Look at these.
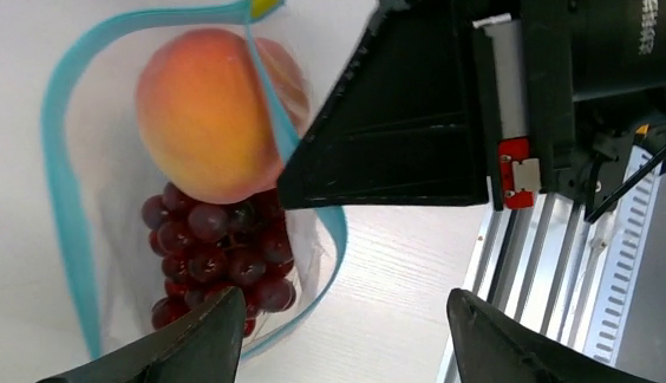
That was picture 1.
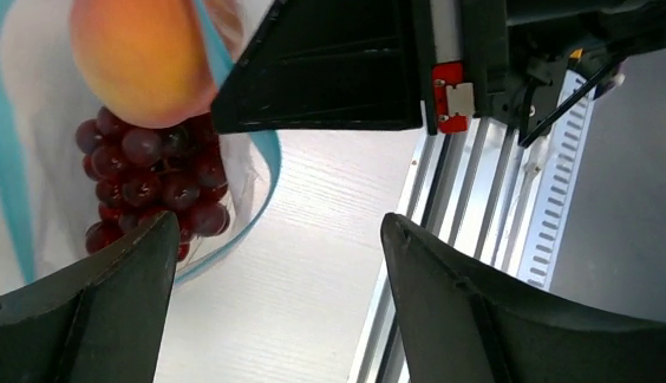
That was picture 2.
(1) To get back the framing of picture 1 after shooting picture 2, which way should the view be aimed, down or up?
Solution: Up.
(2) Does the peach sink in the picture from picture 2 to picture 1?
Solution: Yes.
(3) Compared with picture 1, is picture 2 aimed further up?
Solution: No.
